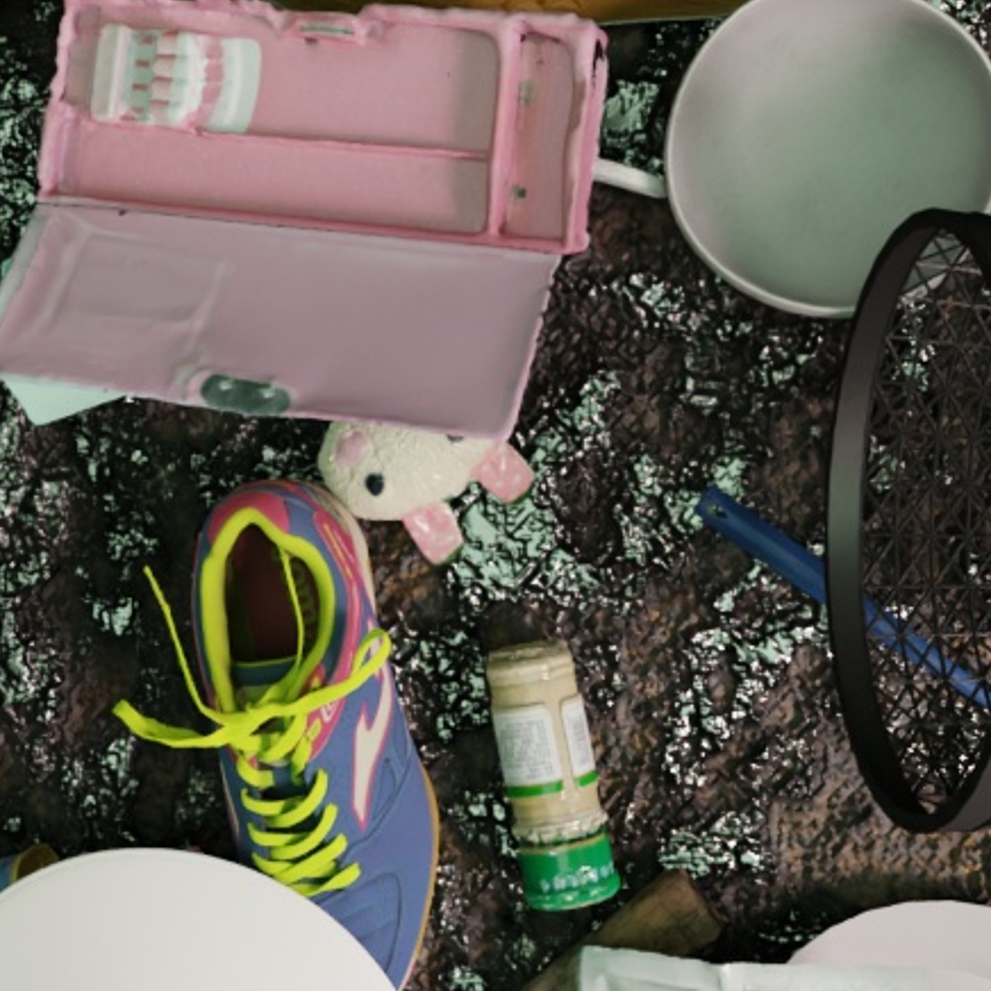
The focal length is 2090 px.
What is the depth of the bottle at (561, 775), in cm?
88.0
